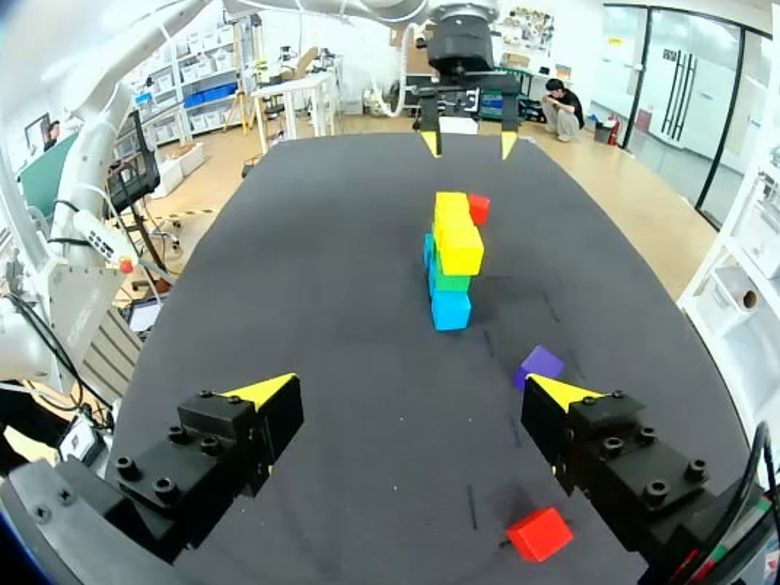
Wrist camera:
Query: Quick one: the small matte blue cube near (451, 307) wider than 5 cm? Answer in JSON.
Result: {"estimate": false}
Query: The spot occupied by the red cube near (477, 202) is where the yellow cube near (461, 241) needs to end up; what move in the camera's left/right, up/down and forward/back directions gets it there? Measure in cm. Use signs: + is right and up and forward. Answer in JSON.
Result: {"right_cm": 4.5, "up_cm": 7.2, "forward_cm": 17.1}
Query: in the photo, does the yellow cube near (461, 241) have to go down or up to get to the purple cube near (541, 362)? Answer in JSON.
Result: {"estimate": "down"}
